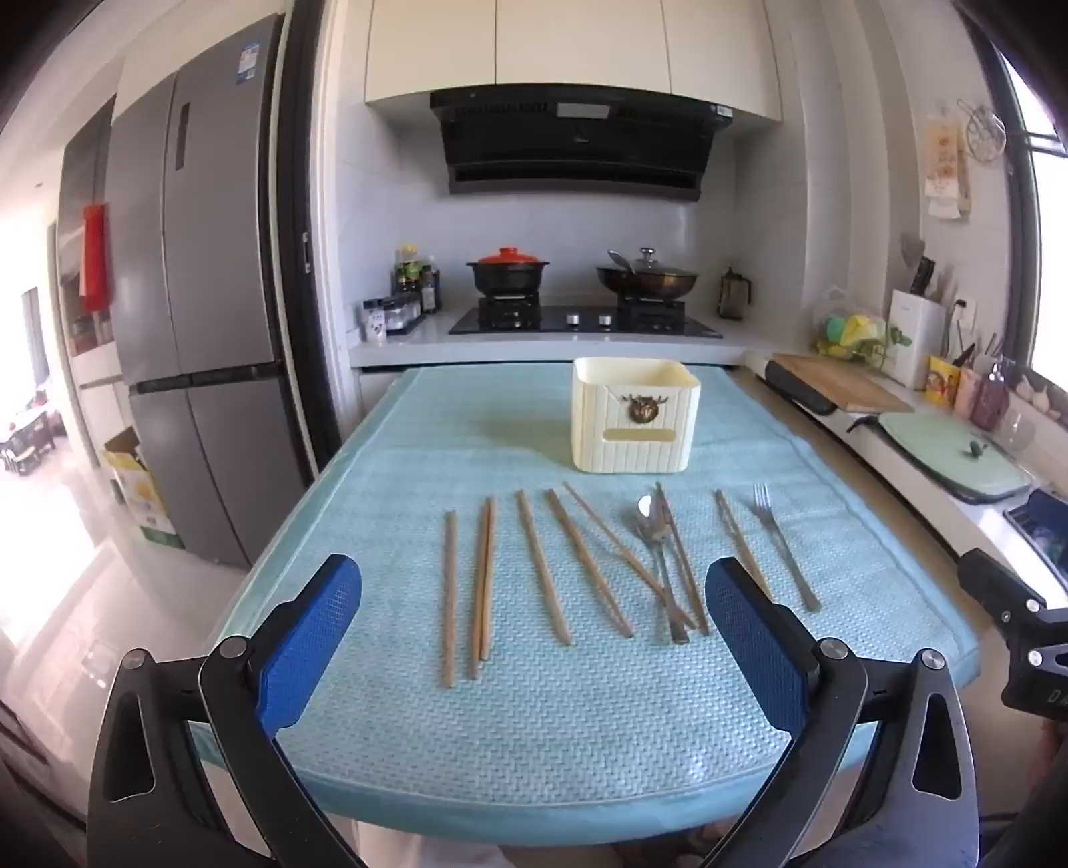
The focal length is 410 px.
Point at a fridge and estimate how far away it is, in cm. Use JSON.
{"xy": [194, 308], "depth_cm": 83.0}
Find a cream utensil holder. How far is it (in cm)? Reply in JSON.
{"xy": [632, 408], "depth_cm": 49.3}
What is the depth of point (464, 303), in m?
1.45
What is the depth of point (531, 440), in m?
0.63
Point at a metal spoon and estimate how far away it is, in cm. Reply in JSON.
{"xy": [654, 529], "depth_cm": 41.4}
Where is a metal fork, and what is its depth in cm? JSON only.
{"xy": [761, 495], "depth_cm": 48.1}
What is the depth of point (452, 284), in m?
1.42
